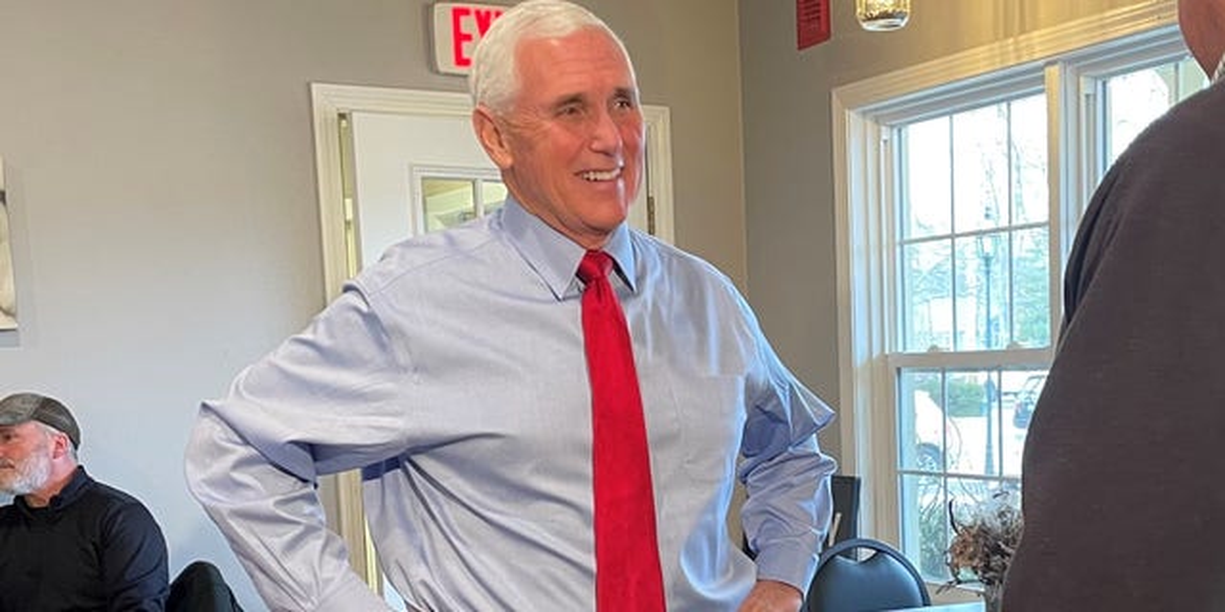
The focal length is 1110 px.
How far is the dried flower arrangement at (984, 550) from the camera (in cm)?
195.2
